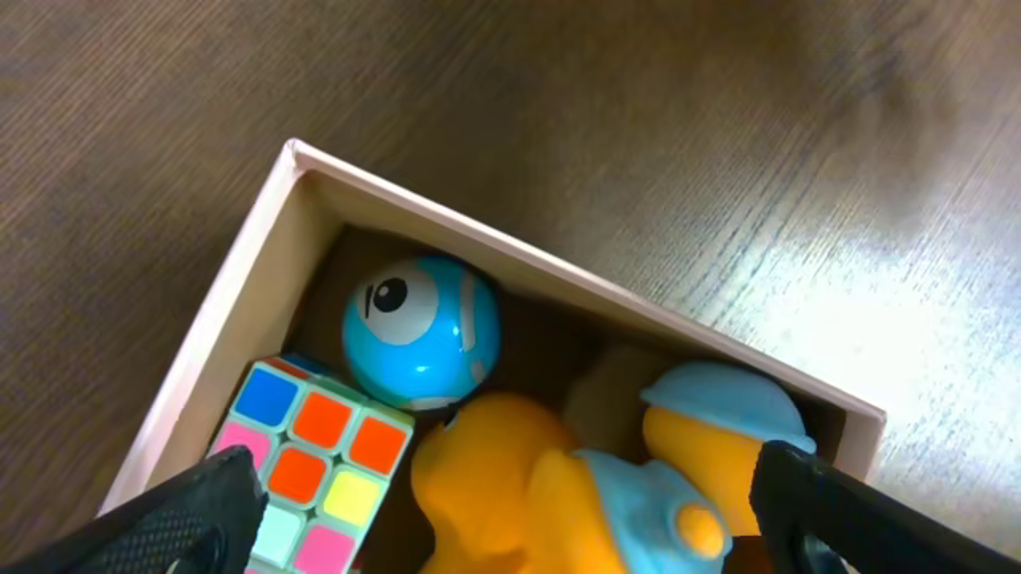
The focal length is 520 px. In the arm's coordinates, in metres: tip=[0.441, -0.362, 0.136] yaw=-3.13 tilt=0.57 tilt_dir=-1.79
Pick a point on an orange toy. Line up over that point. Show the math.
Orange toy: at (480, 452)
Where the gripper would land: (469, 406)
Offset right in the picture: about 0.003 m
Offset up in the picture: about -0.015 m
Picture right, in the arm's axes = (cos(yaw), sin(yaw)) = (cos(-3.13), sin(-3.13)) = (-1.000, -0.012)
Picture up, in the arm's axes = (-sin(yaw), cos(yaw)) = (0.012, -1.000)
Move = offset right * picture right + offset up * picture up = 0.003 * (-1.000, -0.012) + (-0.015) * (0.012, -1.000) = (-0.003, 0.015) m
Goal = tip + move = (0.441, -0.362) + (-0.003, 0.015) = (0.438, -0.347) m
Distance to move = sqrt((-0.003)^2 + 0.015^2) = 0.015 m
Lined up before the move (within 0.02 m)? 0.015 < 0.02, so yes
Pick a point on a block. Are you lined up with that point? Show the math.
Block: at (299, 469)
Where the gripper would land: (469, 406)
Offset right in the picture: about -0.056 m
Offset up in the picture: about -0.018 m
Picture right, in the arm's axes = (cos(yaw), sin(yaw)) = (cos(-3.13), sin(-3.13)) = (-1.000, -0.012)
Picture up, in the arm's axes = (-sin(yaw), cos(yaw)) = (0.012, -1.000)
Move = offset right * picture right + offset up * picture up = -0.056 * (-1.000, -0.012) + (-0.018) * (0.012, -1.000) = (0.056, 0.019) m
Goal = tip + move = (0.441, -0.362) + (0.056, 0.019) = (0.497, -0.343) m
Distance to move = sqrt(0.056^2 + 0.019^2) = 0.059 m
Lined up (within 0.02 m)? 0.059 >= 0.02, so no
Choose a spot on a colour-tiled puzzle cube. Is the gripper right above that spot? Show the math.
Colour-tiled puzzle cube: at (324, 437)
Where the gripper would land: (469, 406)
Offset right in the picture: about -0.048 m
Offset up in the picture: about -0.008 m
Picture right, in the arm's axes = (cos(yaw), sin(yaw)) = (cos(-3.13), sin(-3.13)) = (-1.000, -0.012)
Picture up, in the arm's axes = (-sin(yaw), cos(yaw)) = (0.012, -1.000)
Move = offset right * picture right + offset up * picture up = -0.048 * (-1.000, -0.012) + (-0.008) * (0.012, -1.000) = (0.048, 0.009) m
Goal = tip + move = (0.441, -0.362) + (0.048, 0.009) = (0.489, -0.353) m
Distance to move = sqrt(0.048^2 + 0.009^2) = 0.049 m
Lined up (within 0.02 m)? 0.049 >= 0.02, so no
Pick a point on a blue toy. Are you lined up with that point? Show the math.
Blue toy: at (420, 316)
Where the gripper would land: (469, 406)
Offset right in the picture: about -0.019 m
Offset up in the picture: about 0.031 m
Picture right, in the arm's axes = (cos(yaw), sin(yaw)) = (cos(-3.13), sin(-3.13)) = (-1.000, -0.012)
Picture up, in the arm's axes = (-sin(yaw), cos(yaw)) = (0.012, -1.000)
Move = offset right * picture right + offset up * picture up = -0.019 * (-1.000, -0.012) + 0.031 * (0.012, -1.000) = (0.019, -0.031) m
Goal = tip + move = (0.441, -0.362) + (0.019, -0.031) = (0.460, -0.393) m
Distance to move = sqrt(0.019^2 + (-0.031)^2) = 0.036 m
Lined up (within 0.02 m)? 0.036 >= 0.02, so no
